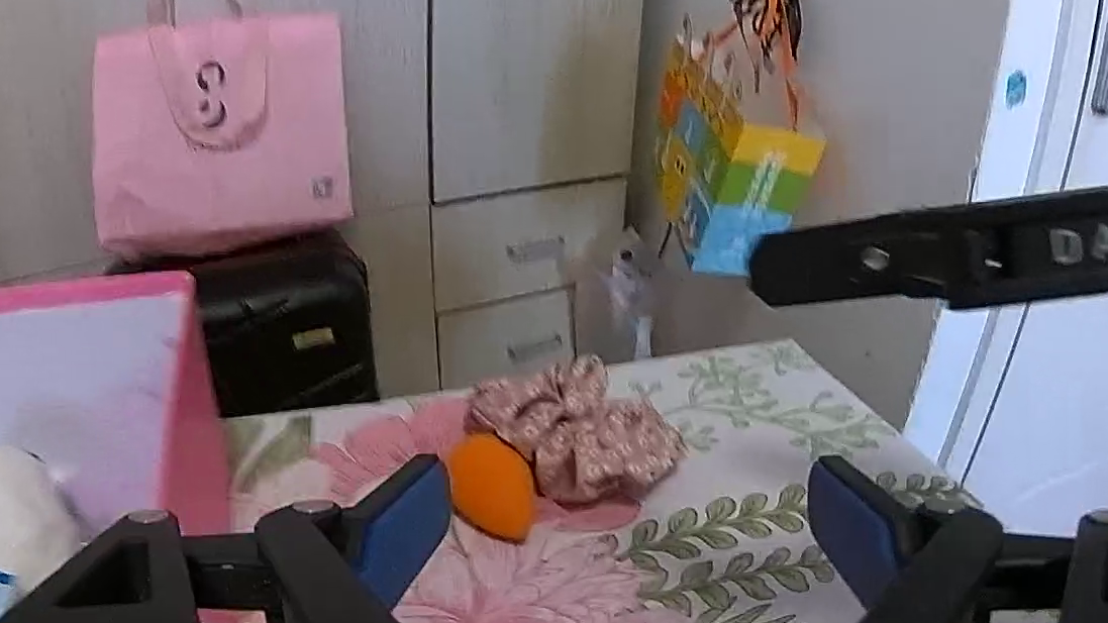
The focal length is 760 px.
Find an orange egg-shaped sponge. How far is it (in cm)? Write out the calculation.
Location: (493, 482)
Endpoints: (483, 433), (501, 538)
Apparent size = √((501 - 483)² + (538 - 433)²) = 107 px
True size ≈ 4.9 cm
Distance from the camera = focal length · true size / apparent size = 760 · 4.9 / 107 = 34.8 cm
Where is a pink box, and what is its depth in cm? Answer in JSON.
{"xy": [84, 373], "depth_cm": 29.3}
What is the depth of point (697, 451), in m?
0.40
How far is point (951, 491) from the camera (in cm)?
39.0
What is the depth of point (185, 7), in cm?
77.5
